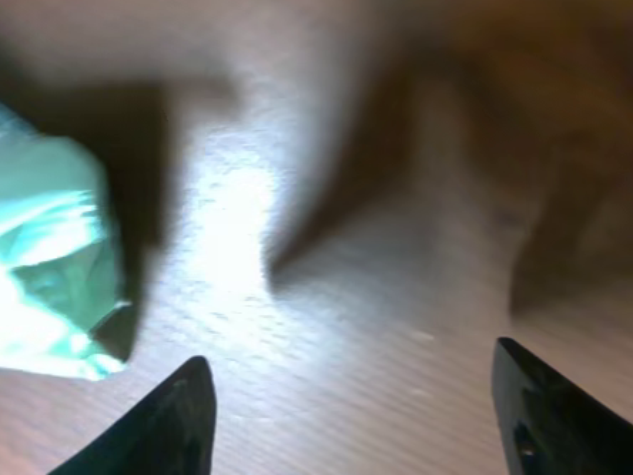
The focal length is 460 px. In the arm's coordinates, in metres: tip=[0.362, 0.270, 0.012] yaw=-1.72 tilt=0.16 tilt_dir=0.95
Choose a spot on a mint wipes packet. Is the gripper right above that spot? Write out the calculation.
Mint wipes packet: at (4, 274)
Going straight down, the gripper lands at: (349, 330)
Gap right in the picture ≈ -0.066 m
Gap up in the picture ≈ 0.022 m
Picture right, in the arm's axes = (cos(yaw), sin(yaw)) = (cos(-1.72), sin(-1.72)) = (-0.149, -0.989)
Picture up, in the arm's axes = (-sin(yaw), cos(yaw)) = (0.989, -0.149)
Move = gap right × picture right + gap up × picture up = -0.066 × (-0.149, -0.989) + 0.022 × (0.989, -0.149) = (0.032, 0.062) m
New position = tip + move = (0.362, 0.270) + (0.032, 0.062) = (0.394, 0.332) m
Length of the move = √(0.032² + 0.062²) = 0.070 m
Lined up (within 0.02 m)? 0.070 ≥ 0.02, so no
